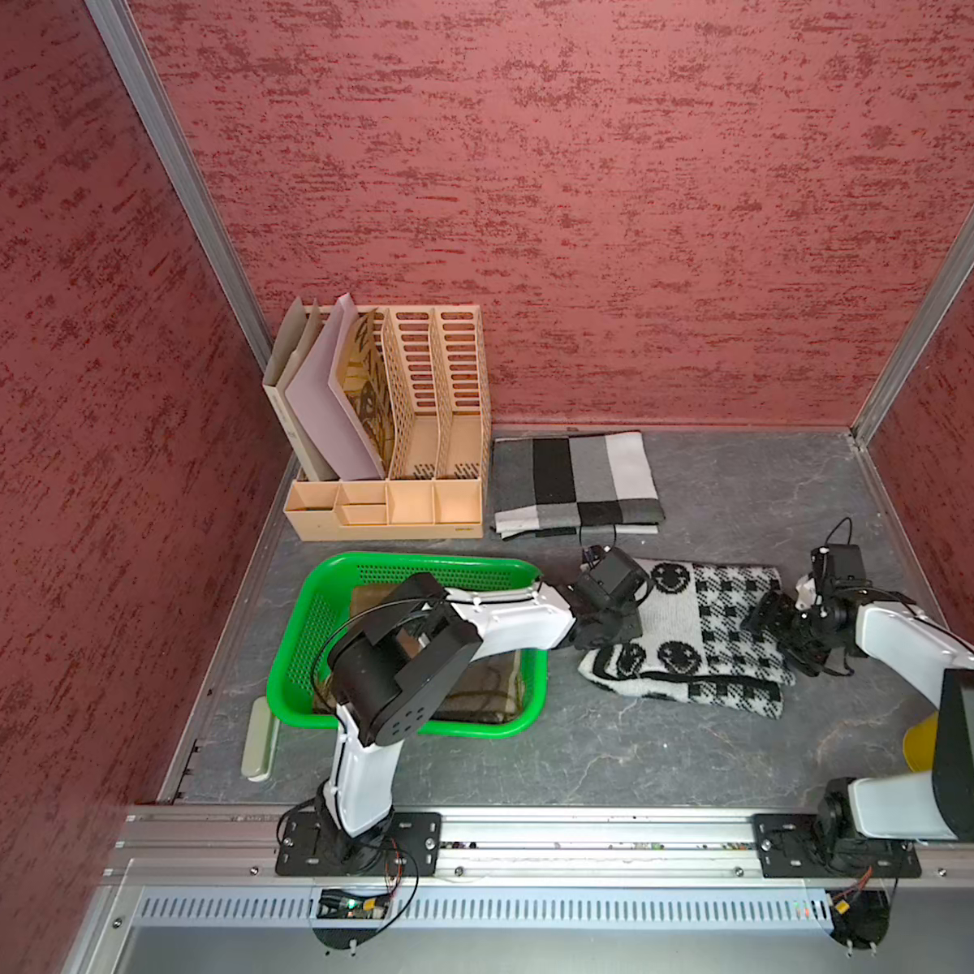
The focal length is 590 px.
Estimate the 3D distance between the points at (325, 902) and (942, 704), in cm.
73.3
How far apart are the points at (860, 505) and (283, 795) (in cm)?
108.0
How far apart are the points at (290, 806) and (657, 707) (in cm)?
51.7
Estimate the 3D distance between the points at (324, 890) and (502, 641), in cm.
44.7
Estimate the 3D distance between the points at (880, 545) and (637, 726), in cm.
56.7
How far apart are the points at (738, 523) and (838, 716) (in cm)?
35.8
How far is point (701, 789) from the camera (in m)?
0.801
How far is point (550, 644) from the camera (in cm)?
66.3
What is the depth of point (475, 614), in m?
0.548
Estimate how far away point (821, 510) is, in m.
1.106
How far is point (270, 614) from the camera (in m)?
0.963
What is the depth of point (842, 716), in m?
0.864
